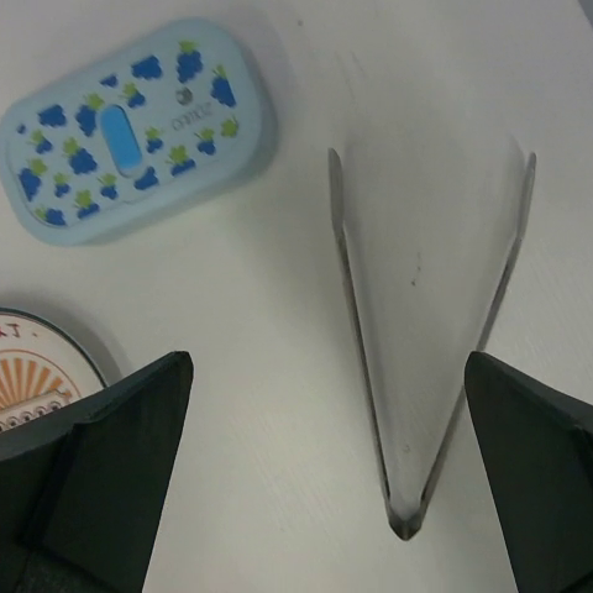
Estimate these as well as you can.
If you covered the right half of this photo with your hand, would most of the pale-blue lunch box @ (163, 124) still be visible?
(1) no
(2) yes
(2)
If you counted objects on each side of the photo's vertical midline, which side's count, left or right, would leave out the pale-blue lunch box @ (163, 124)?
(1) left
(2) right
(2)
